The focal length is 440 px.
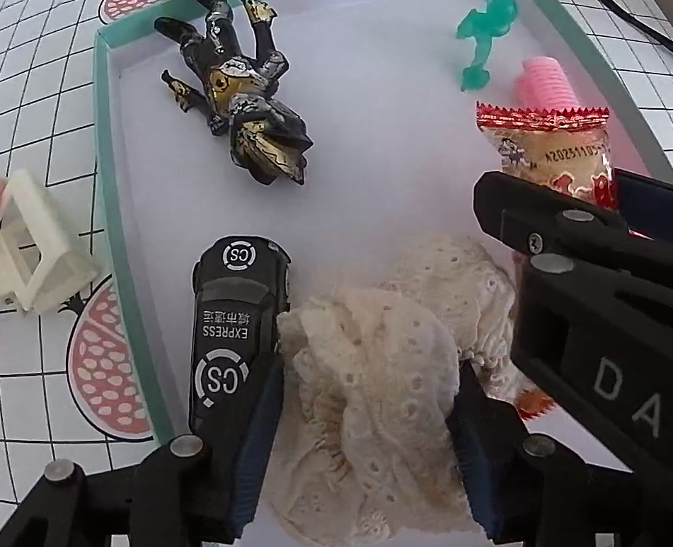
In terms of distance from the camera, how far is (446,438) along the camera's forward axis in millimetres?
88

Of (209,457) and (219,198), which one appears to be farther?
(219,198)

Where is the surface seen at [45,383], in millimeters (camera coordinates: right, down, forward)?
(-125, 48, 152)

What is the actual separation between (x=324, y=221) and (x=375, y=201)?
22 mm

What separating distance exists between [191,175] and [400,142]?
90mm

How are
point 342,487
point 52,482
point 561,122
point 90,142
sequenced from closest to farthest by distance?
point 52,482 → point 342,487 → point 561,122 → point 90,142

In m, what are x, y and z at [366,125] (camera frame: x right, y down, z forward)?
(0.013, -0.064, 0.181)

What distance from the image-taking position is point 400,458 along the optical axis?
0.09 meters

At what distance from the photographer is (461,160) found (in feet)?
0.59

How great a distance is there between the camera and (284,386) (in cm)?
10.7

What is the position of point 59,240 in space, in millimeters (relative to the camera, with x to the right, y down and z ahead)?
(-102, -11, 136)

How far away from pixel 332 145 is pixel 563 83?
111mm

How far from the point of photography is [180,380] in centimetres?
15.2

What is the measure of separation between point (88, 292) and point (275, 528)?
0.395ft

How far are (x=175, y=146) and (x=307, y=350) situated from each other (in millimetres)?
122

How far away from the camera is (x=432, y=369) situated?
0.09m

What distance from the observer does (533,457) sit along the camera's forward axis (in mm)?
68

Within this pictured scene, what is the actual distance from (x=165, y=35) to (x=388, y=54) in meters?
0.11

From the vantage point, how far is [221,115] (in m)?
0.16

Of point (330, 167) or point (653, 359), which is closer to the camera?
point (653, 359)

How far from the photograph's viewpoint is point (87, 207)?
0.17 meters

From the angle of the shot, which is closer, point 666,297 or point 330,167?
point 666,297

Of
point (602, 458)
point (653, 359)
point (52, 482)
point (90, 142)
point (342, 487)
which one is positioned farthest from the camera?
point (90, 142)
